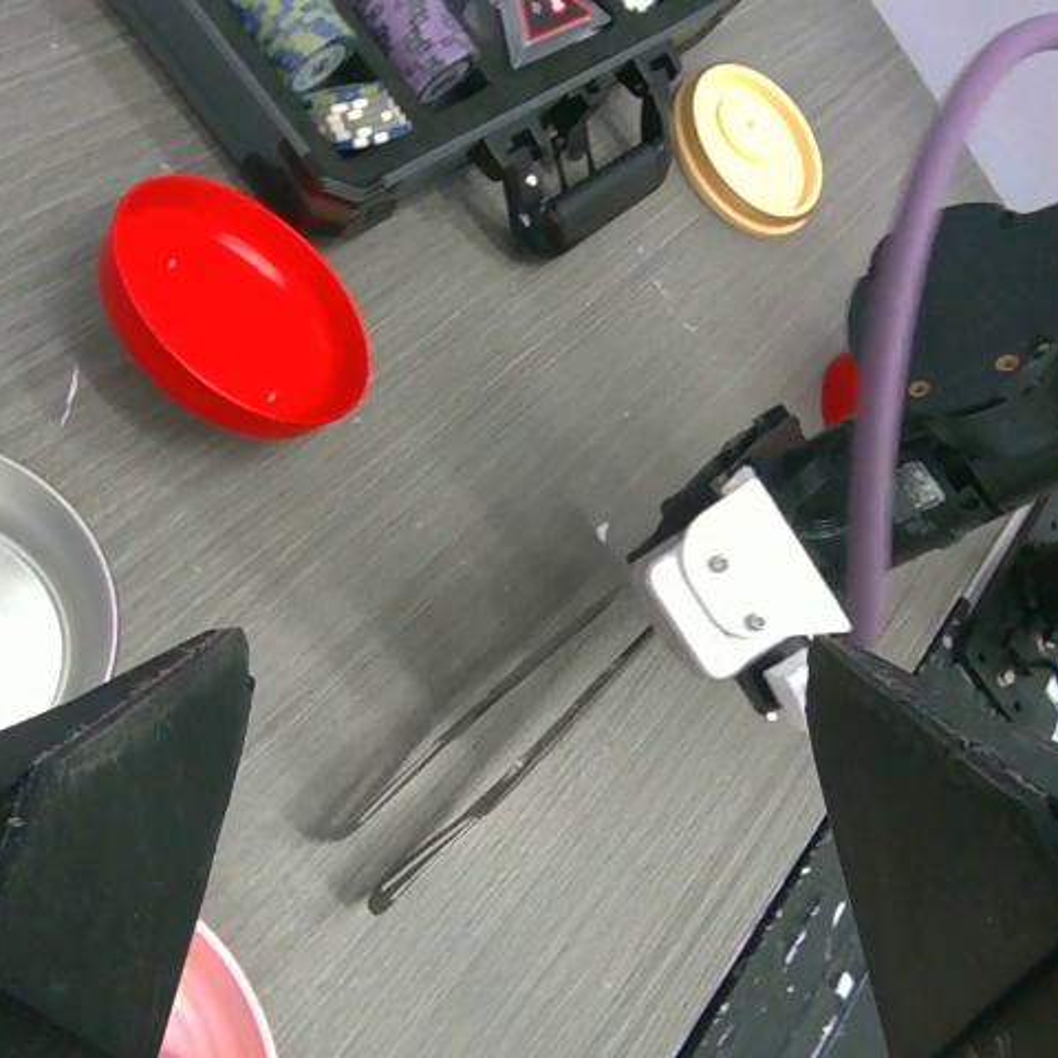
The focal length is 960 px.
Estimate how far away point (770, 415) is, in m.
0.386
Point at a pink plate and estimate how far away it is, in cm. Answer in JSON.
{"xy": [212, 997], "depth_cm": 31.5}
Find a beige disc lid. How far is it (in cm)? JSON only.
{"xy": [743, 133], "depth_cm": 58.4}
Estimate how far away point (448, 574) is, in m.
0.420
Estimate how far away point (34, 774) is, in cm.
8.7
